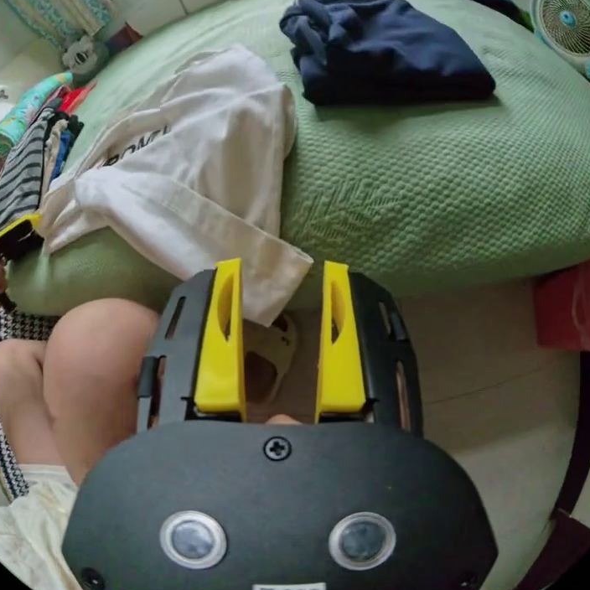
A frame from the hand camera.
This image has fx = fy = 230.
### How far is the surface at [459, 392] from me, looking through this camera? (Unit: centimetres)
50.2 cm

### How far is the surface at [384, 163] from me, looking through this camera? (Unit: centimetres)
16.4 cm

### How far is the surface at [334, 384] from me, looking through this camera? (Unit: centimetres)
6.9 cm

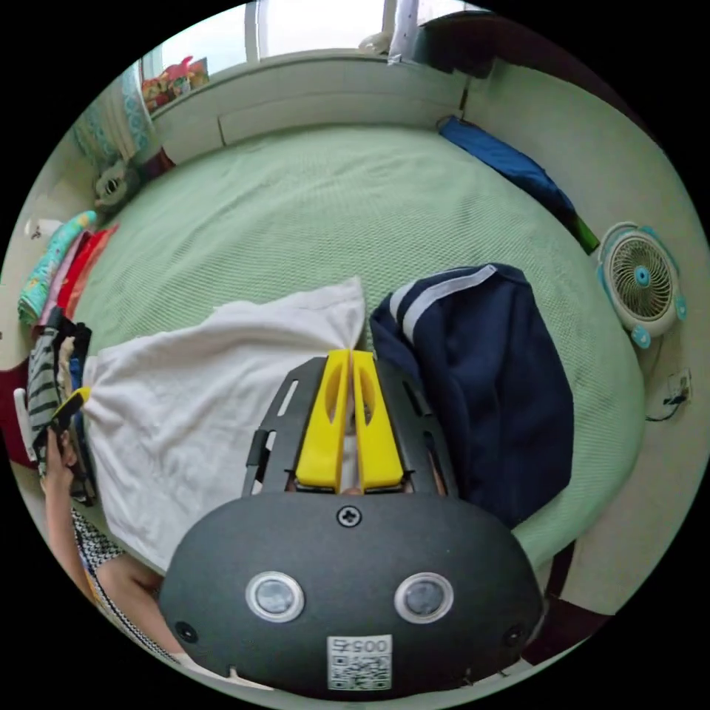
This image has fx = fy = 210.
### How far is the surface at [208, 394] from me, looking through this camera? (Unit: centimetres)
18.6 cm

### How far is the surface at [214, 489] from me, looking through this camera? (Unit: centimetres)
15.5 cm

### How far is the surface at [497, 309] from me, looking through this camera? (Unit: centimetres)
18.2 cm

